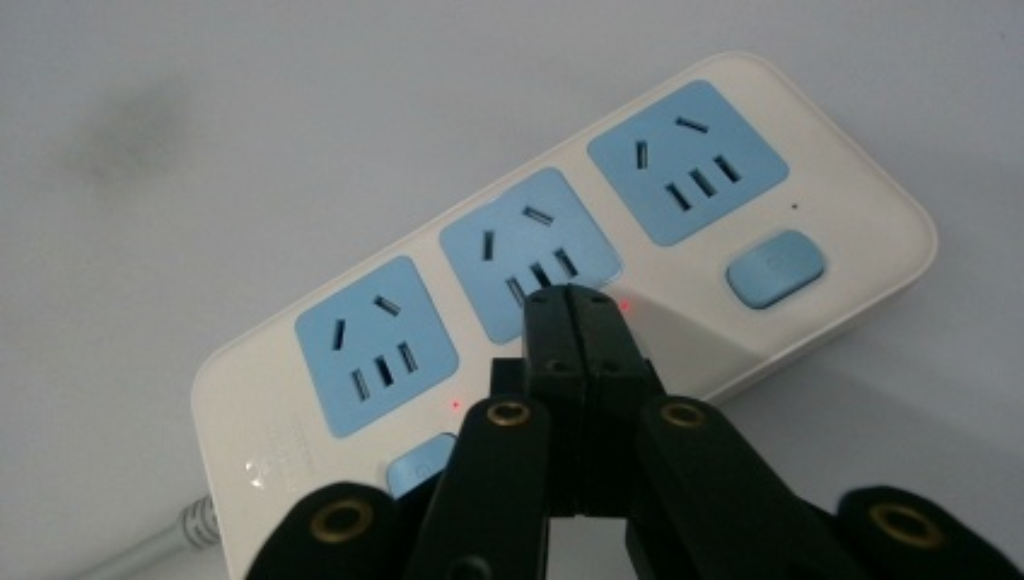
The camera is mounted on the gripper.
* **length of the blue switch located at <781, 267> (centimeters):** 2
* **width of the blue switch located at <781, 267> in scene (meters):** 0.01
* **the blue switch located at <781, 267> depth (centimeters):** 11
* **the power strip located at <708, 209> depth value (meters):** 0.11
